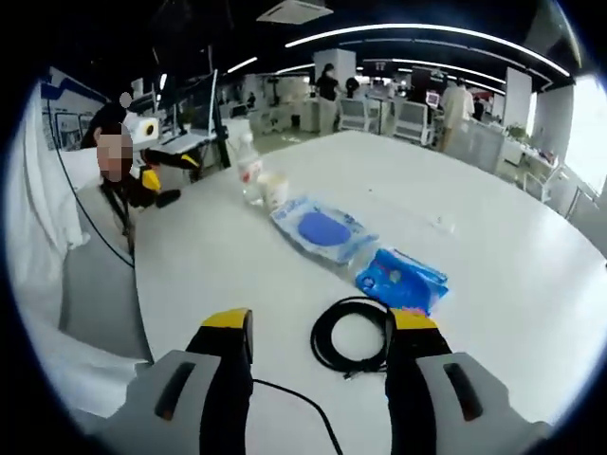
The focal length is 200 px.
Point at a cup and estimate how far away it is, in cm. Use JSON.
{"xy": [272, 184], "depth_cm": 40.2}
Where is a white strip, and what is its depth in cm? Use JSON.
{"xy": [253, 59], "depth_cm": 381.7}
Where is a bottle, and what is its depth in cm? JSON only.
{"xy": [249, 166], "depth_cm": 42.0}
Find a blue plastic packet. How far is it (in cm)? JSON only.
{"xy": [395, 279], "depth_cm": 28.0}
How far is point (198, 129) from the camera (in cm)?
65.5
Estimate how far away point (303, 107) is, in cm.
390.3
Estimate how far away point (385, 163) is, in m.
0.670
